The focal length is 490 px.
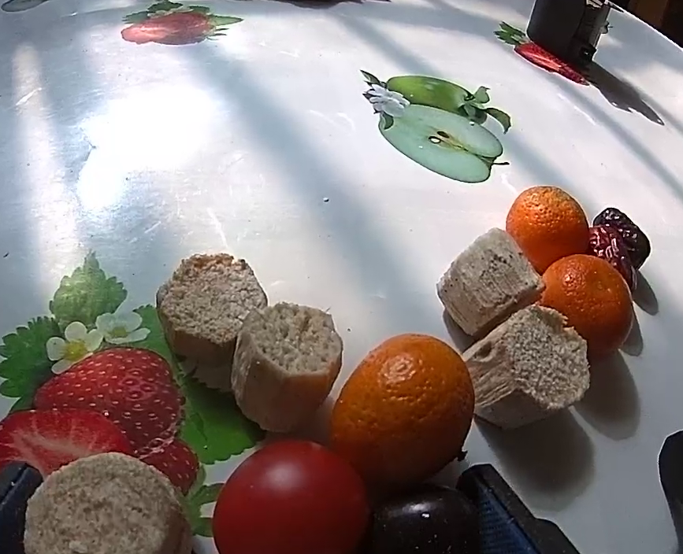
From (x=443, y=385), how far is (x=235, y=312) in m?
0.05

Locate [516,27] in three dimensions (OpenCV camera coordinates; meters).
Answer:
(0.155, -0.210, 0.352)

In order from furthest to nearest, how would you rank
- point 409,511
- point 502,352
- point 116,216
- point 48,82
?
point 48,82 > point 116,216 > point 502,352 > point 409,511

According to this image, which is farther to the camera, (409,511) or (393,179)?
(393,179)

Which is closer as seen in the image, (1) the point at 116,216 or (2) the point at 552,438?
(2) the point at 552,438

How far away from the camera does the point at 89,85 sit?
20.8cm

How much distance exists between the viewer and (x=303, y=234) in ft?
0.52

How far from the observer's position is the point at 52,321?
12.4cm

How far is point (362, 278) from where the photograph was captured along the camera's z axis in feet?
0.50

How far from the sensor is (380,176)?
185mm

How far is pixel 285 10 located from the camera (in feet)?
0.95

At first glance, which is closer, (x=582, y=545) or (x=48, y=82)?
(x=582, y=545)

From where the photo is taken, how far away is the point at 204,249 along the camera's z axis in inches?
5.86

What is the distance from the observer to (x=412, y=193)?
0.18m

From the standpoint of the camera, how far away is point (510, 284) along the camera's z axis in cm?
12.7

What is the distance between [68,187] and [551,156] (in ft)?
0.71

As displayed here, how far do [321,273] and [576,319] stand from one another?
7.9 centimetres

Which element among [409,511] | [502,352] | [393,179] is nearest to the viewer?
[409,511]

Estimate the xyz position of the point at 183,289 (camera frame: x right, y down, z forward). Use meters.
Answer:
(-0.040, 0.003, 0.120)

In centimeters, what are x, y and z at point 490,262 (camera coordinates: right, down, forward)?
(4.1, -0.5, 13.0)

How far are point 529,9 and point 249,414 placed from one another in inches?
18.71

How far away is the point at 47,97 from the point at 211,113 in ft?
0.30

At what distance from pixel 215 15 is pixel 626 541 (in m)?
0.34
